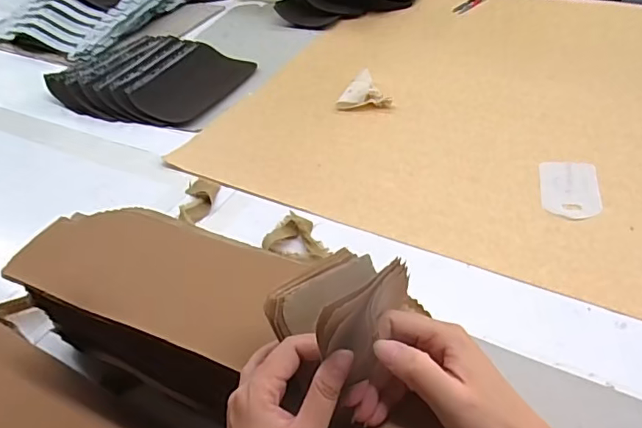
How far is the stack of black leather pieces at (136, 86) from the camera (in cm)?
99.6
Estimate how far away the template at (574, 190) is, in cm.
68.2
